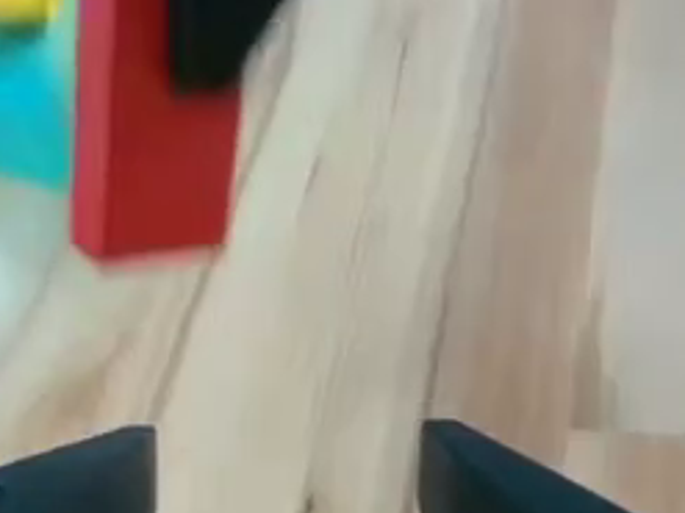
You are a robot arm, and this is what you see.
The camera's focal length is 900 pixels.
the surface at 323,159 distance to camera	29.8 cm.
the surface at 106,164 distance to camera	16.6 cm.
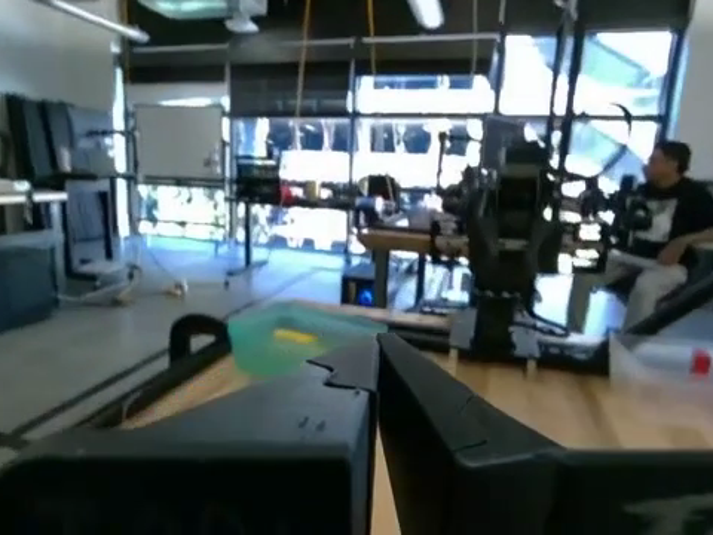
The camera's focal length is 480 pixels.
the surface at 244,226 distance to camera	459.2 cm.
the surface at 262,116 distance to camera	452.2 cm.
